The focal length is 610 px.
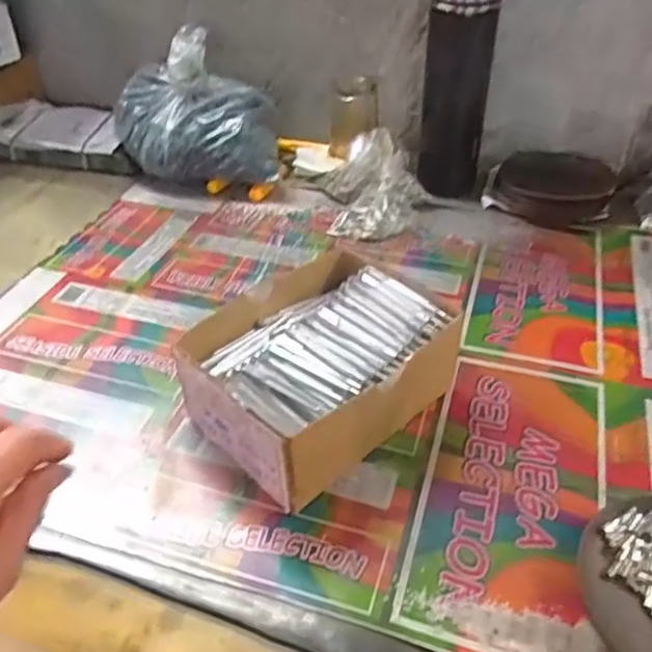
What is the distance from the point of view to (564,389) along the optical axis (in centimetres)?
44.9

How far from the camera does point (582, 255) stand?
584 millimetres

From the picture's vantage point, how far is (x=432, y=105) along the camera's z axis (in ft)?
2.049

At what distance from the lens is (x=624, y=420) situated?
42.6cm

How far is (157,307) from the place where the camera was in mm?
531

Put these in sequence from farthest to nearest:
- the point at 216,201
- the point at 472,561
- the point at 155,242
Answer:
the point at 216,201 → the point at 155,242 → the point at 472,561

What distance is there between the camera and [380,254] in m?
0.590

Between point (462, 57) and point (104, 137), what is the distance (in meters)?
0.422

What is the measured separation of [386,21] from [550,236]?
289mm

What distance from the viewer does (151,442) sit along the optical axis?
41.7cm

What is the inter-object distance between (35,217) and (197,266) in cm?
20.8

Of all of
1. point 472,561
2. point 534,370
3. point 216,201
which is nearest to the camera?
point 472,561

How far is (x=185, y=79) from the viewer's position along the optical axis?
0.652 m

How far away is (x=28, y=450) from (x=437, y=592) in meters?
0.220

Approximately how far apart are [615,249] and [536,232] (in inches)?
2.96

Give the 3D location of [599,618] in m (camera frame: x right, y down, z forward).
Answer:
(0.142, 0.151, 0.318)

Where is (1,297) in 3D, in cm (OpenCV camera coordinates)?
(-28.7, -2.5, 54.4)

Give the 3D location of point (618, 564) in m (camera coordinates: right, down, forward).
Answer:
(0.158, 0.129, 0.333)

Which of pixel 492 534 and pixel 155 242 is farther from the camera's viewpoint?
pixel 155 242

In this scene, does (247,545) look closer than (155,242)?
Yes

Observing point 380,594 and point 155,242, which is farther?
point 155,242

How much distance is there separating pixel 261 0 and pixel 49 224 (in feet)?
1.106

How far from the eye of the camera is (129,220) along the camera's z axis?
0.640 m
